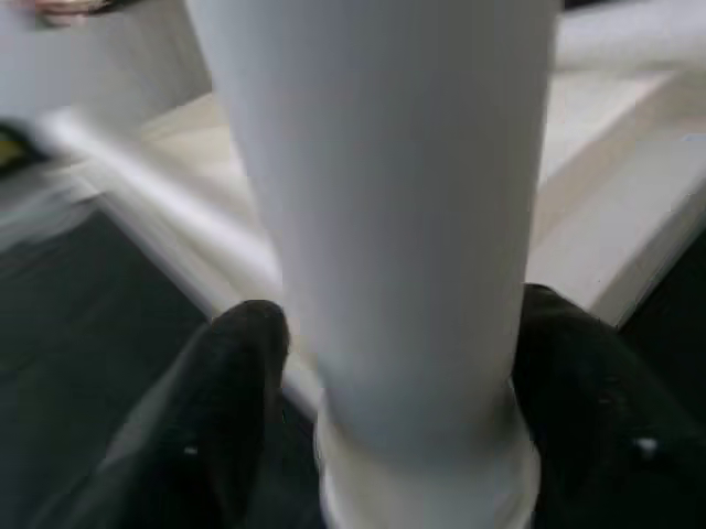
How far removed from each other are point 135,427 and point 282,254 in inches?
1.21

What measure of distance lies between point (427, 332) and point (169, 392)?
0.122ft

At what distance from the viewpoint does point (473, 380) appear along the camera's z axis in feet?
0.23

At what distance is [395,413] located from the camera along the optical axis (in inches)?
2.86

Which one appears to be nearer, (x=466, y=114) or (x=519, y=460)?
(x=466, y=114)

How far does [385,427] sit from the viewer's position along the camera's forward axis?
0.07 meters

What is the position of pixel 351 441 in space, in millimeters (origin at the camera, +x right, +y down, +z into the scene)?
(0, 34, 83)

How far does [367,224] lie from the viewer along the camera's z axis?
0.05m

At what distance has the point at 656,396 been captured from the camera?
0.06 m

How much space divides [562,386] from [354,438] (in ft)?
0.12

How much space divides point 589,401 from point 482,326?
0.02 meters

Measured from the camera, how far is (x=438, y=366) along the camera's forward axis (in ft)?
0.21

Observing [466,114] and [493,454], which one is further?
[493,454]

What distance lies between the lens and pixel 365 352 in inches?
2.58

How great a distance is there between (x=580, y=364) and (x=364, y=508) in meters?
0.05

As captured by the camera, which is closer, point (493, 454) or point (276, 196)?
point (276, 196)

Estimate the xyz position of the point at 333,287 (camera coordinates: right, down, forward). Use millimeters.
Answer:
(-3, 4, 61)

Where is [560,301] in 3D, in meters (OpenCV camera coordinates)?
(0.037, 0.007, 0.079)

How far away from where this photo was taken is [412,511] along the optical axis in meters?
0.08

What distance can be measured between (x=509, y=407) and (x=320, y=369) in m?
0.03

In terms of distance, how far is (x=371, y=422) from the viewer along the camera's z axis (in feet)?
0.25
